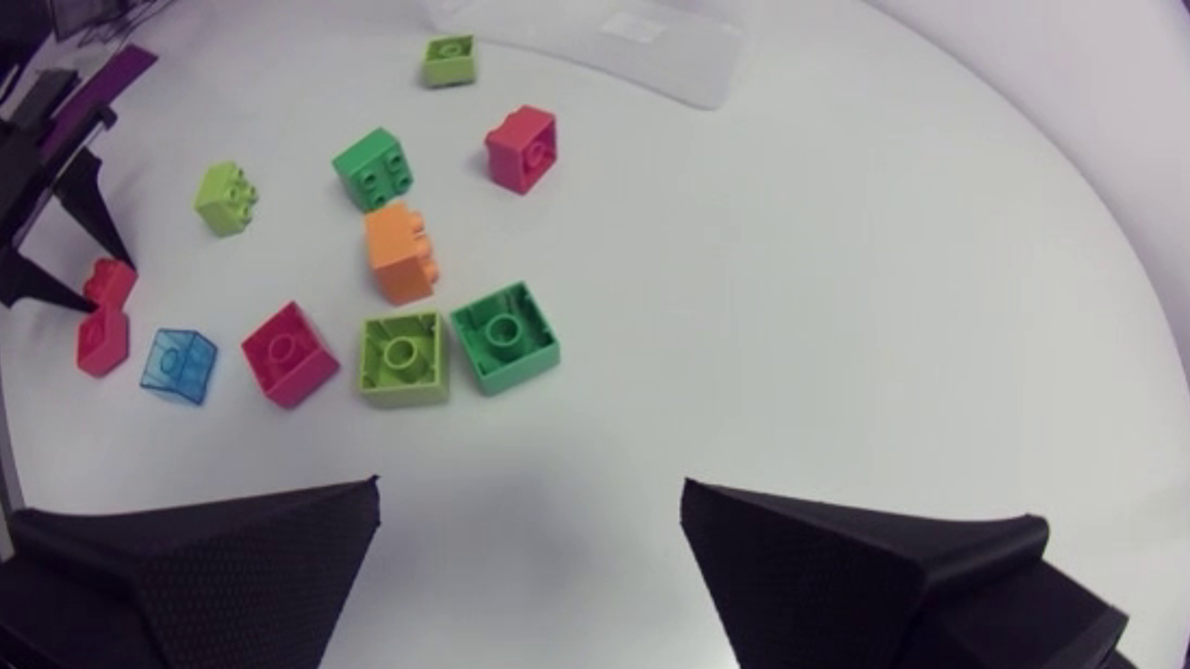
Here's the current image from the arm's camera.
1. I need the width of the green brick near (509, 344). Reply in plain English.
The green brick near (509, 344) is roughly 1.3 inches across.
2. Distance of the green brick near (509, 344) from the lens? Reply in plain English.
Looking through the camera, the green brick near (509, 344) is about 7.3 inches away.
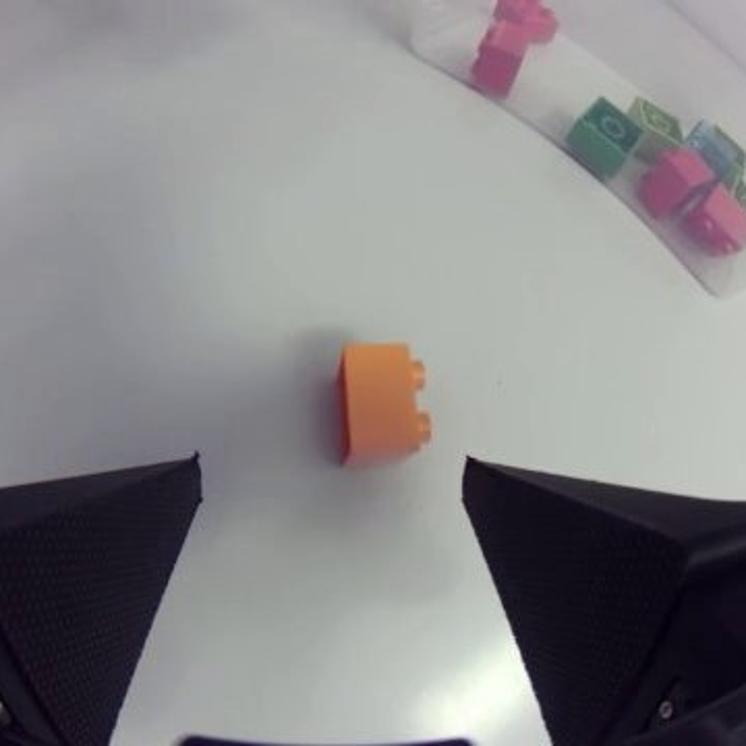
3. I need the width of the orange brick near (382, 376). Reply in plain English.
The orange brick near (382, 376) is roughly 0.8 inches across.
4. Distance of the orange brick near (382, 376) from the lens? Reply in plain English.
Looking through the camera, the orange brick near (382, 376) is about 5.1 inches away.
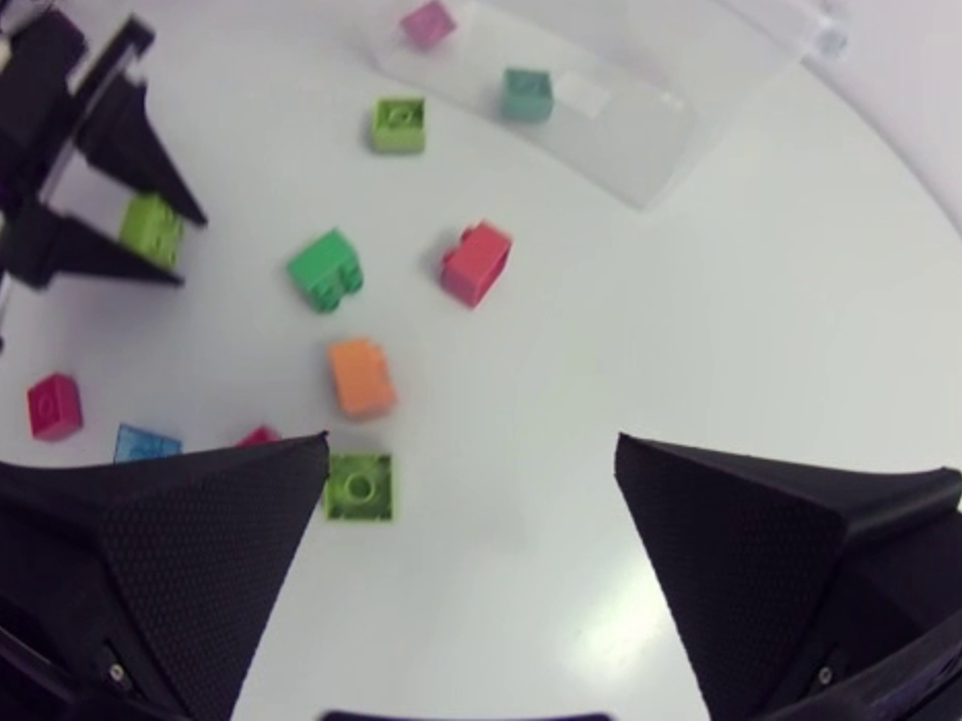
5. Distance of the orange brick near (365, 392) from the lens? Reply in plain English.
Looking through the camera, the orange brick near (365, 392) is about 7.8 inches away.
